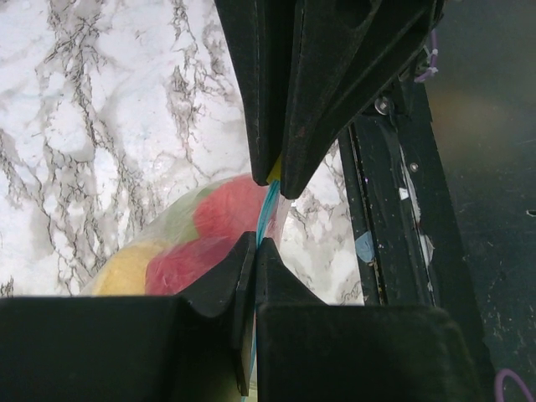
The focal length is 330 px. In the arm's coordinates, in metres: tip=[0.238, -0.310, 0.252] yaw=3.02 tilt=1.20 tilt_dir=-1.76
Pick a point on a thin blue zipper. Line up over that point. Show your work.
Thin blue zipper: at (268, 209)
Where the gripper would land: (230, 287)
Error right in the picture ≈ 0.004 m
Error up in the picture ≈ 0.012 m
Picture right, in the arm's axes = (cos(yaw), sin(yaw)) = (cos(3.02), sin(3.02)) = (-0.993, 0.121)
Picture up, in the arm's axes = (-sin(yaw), cos(yaw)) = (-0.121, -0.993)
Move = error right · picture right + error up · picture up = 0.004 · (-0.993, 0.121) + 0.012 · (-0.121, -0.993) = (-0.005, -0.011) m
Target = tip + move = (0.238, -0.310) + (-0.005, -0.011) = (0.233, -0.321) m
Distance to move = √((-0.005)² + (-0.011)²) = 0.012 m
Lined up to begin with (within 0.02 m)? 0.012 < 0.02, so yes
